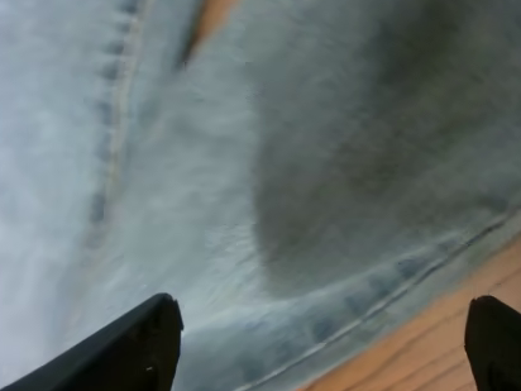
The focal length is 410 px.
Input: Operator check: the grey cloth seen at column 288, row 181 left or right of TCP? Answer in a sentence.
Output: To bring the tool in line with the grey cloth, nudge it left.
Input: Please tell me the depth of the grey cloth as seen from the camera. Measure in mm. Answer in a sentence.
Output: The range from the camera to the grey cloth is 165 mm.
